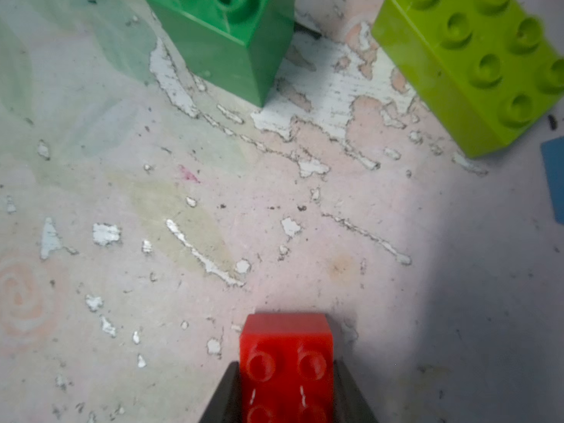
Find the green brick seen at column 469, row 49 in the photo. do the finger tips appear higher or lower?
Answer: lower
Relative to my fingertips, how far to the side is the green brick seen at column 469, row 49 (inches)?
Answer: 2.4 in to the right
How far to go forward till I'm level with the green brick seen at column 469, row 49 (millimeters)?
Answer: approx. 37 mm
